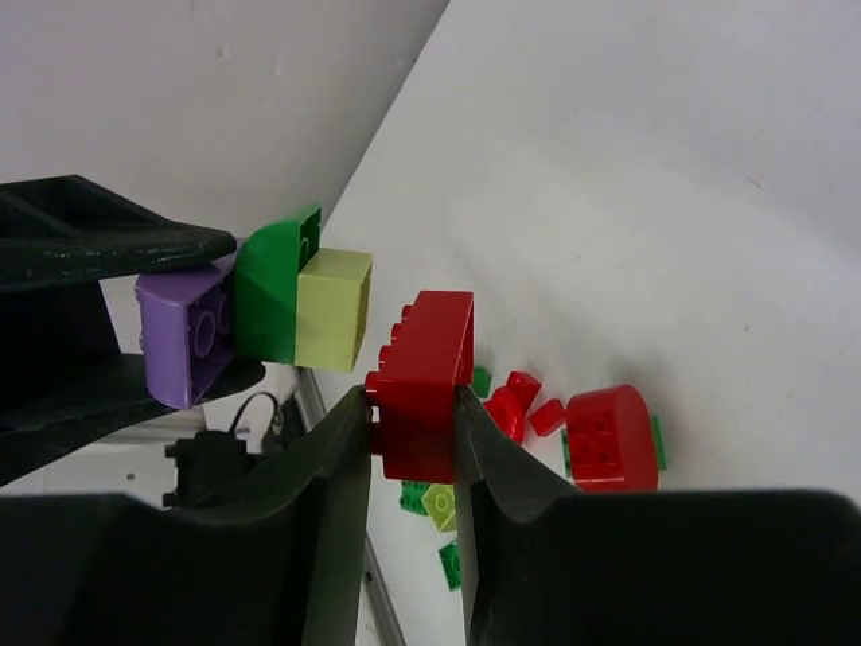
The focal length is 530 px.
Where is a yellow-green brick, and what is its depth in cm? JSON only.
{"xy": [332, 292], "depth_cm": 16.2}
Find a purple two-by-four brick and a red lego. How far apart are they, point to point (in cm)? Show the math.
Purple two-by-four brick: pixel (186, 306), depth: about 13.7 cm
Red lego: pixel (611, 444), depth: about 27.9 cm
Gap across the image: about 17.1 cm
Depth gap = 27.9 - 13.7 = 14.2 cm
Distance = sqrt(gap across the image^2 + depth gap^2) = sqrt(17.1^2 + 14.2^2) = 22.2 cm
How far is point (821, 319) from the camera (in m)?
0.256
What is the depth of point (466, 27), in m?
0.516
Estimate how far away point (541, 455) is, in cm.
36.8
